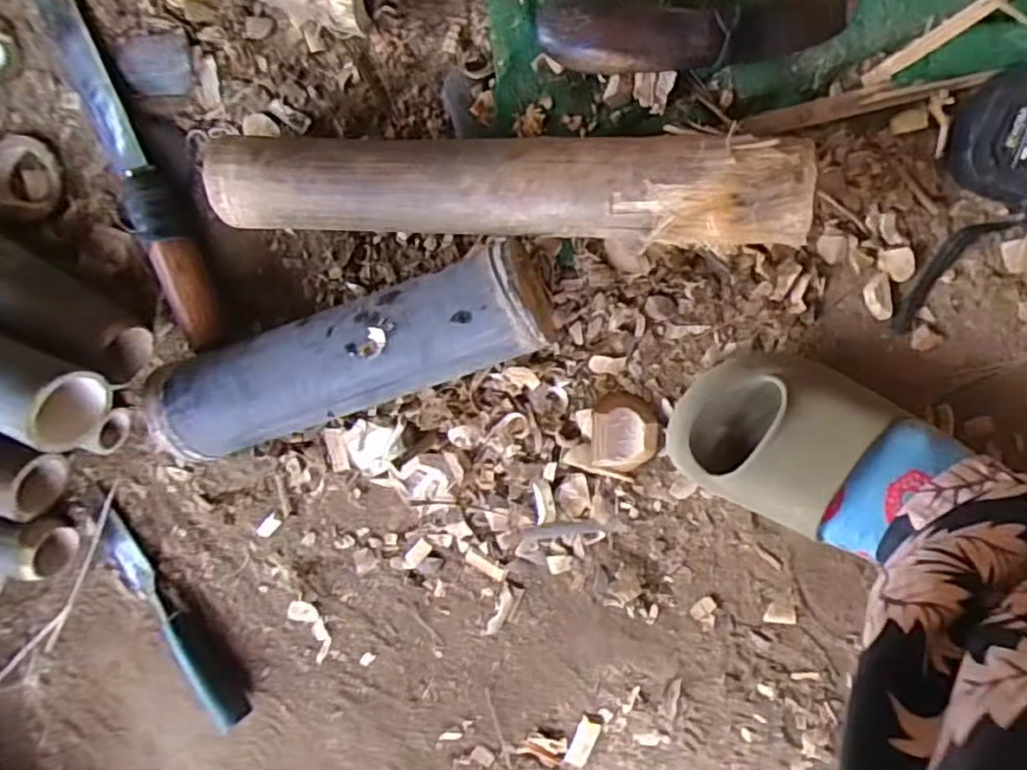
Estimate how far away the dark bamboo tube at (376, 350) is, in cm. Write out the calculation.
Endpoints: (147, 425), (541, 283)
True size ≈ 29.7 cm
Size in the image = √((541 − 147)² + (425 − 283)²) = 419 px
Focal length ≈ 660 px
Depth = focal length × true size ÷ size in the image = 660 × 29.7 ÷ 419 = 46.8 cm
